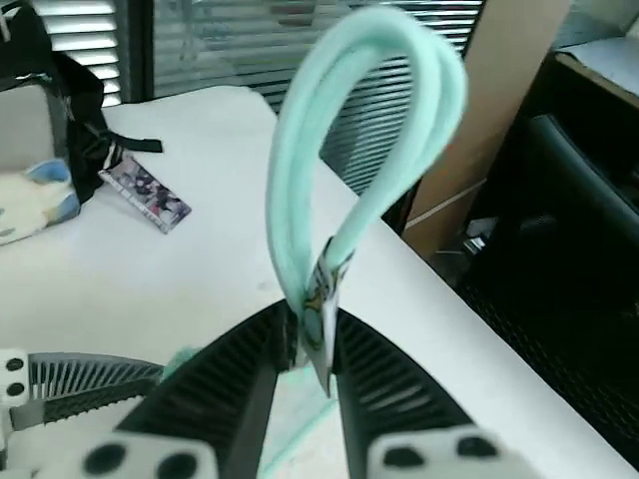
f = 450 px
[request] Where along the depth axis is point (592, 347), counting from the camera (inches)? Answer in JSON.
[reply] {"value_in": 23.2}
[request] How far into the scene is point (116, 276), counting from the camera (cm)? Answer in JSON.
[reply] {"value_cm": 46.0}
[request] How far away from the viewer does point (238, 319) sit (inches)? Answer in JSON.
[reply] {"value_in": 18.2}
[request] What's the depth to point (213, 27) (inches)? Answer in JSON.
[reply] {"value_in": 26.8}
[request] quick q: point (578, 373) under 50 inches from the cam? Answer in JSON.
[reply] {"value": true}
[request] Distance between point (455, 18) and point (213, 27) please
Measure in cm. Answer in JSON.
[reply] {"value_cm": 52.2}
